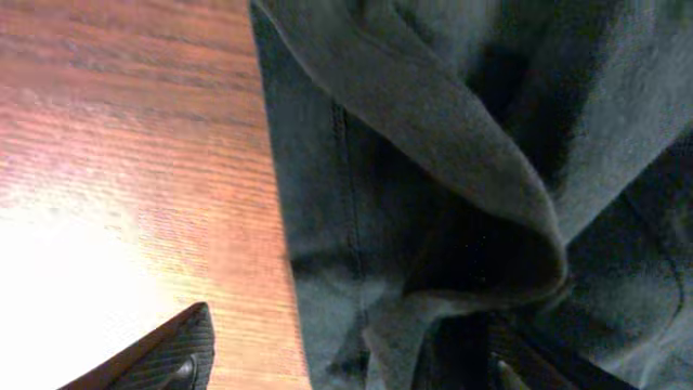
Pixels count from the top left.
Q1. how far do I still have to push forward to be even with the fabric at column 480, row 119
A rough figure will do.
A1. 0.04 m in the pointing direction.

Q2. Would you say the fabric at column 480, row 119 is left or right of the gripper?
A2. It's right for the fabric at column 480, row 119.

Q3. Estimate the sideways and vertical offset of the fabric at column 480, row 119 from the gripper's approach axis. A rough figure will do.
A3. Go 0.04 m to the right and 0.05 m up.

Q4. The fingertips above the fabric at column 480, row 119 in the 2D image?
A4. No.

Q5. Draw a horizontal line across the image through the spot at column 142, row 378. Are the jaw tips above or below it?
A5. The jaw tips appear above the spot at column 142, row 378 in the image.

